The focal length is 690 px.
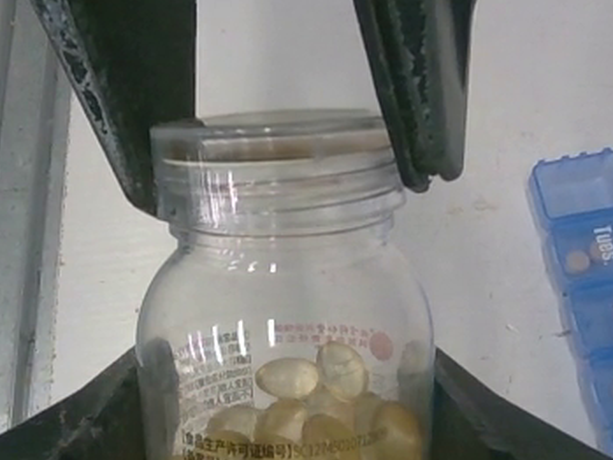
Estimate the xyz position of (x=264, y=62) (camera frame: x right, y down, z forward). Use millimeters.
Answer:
(-22, -85, 355)

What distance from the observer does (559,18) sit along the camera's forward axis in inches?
13.61

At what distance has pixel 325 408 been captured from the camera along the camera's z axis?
0.325 feet

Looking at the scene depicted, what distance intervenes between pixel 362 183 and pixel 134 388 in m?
0.052

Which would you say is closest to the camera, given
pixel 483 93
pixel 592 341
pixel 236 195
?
pixel 236 195

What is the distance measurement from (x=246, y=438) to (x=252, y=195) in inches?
1.40

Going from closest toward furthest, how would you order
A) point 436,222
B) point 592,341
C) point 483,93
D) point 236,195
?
point 236,195, point 592,341, point 436,222, point 483,93

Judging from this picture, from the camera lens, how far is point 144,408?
113 mm

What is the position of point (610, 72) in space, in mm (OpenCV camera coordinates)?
(145, -75, 331)

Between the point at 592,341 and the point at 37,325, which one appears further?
the point at 37,325

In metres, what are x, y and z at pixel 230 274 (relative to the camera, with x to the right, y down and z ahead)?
(-0.011, 0.007, 0.101)

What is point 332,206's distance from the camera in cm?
9.9

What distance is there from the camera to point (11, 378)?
308 mm

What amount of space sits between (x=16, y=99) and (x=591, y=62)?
295 mm

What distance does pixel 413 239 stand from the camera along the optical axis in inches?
12.20

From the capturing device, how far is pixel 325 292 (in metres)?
0.101

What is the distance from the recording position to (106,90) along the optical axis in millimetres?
105

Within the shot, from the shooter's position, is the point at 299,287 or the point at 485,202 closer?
the point at 299,287

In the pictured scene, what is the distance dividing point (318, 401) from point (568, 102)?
0.893ft

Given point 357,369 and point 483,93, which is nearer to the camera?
point 357,369

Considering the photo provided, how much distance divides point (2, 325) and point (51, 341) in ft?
0.091

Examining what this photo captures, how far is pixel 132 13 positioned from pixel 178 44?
0.047 ft

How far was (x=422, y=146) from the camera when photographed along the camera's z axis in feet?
0.314
